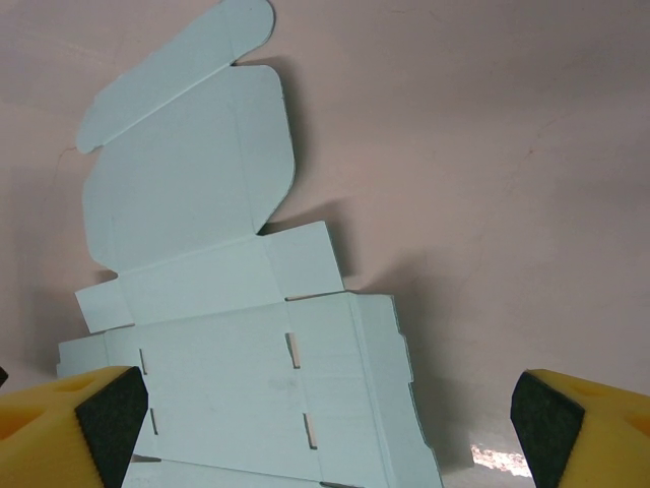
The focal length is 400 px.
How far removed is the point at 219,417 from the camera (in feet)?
0.842

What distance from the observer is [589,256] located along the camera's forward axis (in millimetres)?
145

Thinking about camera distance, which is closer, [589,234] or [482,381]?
[589,234]

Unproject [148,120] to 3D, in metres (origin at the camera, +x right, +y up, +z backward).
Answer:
(-0.121, 0.086, -0.276)

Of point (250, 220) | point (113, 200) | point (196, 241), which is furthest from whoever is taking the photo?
point (113, 200)

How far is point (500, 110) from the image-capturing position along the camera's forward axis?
158 mm

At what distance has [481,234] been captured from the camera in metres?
0.165

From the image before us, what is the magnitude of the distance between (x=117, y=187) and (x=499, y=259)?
0.272 m

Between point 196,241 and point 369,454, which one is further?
point 196,241

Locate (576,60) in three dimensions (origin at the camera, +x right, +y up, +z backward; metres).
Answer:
(0.092, 0.067, -0.143)

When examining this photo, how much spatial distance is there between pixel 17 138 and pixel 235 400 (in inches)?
13.65

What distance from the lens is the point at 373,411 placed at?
196mm

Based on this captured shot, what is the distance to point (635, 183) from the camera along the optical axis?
137 mm

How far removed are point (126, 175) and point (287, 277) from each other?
16.3 cm

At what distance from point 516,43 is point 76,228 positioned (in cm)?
34.6

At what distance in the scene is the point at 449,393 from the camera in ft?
0.578

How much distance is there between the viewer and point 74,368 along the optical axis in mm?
355
